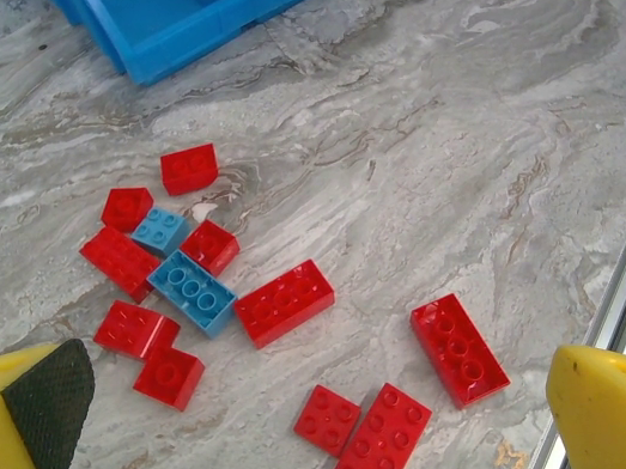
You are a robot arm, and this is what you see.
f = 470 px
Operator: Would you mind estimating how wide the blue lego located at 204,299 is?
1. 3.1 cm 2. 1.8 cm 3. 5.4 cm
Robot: 1
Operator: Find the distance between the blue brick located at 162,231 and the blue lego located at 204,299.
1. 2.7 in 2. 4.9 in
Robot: 1
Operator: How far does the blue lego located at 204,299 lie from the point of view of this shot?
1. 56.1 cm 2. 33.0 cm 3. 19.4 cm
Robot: 2
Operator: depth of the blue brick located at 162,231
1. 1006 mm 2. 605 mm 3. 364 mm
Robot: 3
